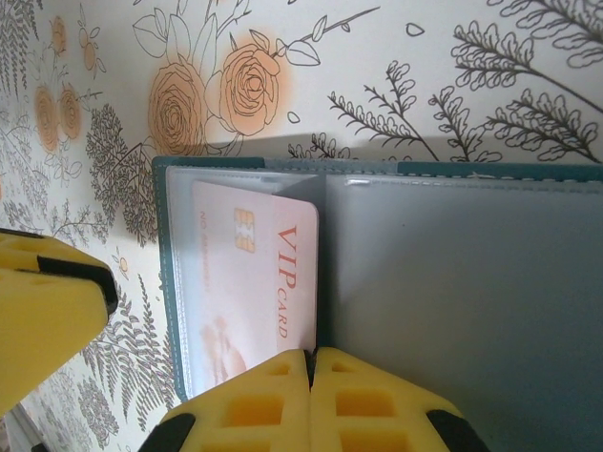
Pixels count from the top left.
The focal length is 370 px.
Q1. checking depth order, the card holder at x=455, y=313 or pixel x=106, y=252 nearer the camera?
Options: the card holder at x=455, y=313 | pixel x=106, y=252
A1. the card holder at x=455, y=313

Q2. If you stretched a string from the card holder at x=455, y=313 straight to pixel x=526, y=435, how long would it be, in centimeters? No need to be exact.
A2. 3 centimeters

Q3. How far off is pixel x=229, y=51 from whoever took this picture?
Options: 18 centimeters | 11 centimeters | 5 centimeters | 7 centimeters
A3. 11 centimeters

Q4. Depth to pixel x=553, y=360, please.
Options: 3 centimeters | 6 centimeters | 28 centimeters | 13 centimeters
A4. 6 centimeters

Q5. What depth would a depth sensor at the camera report for pixel x=467, y=58?
Options: 7 centimeters | 11 centimeters
A5. 7 centimeters

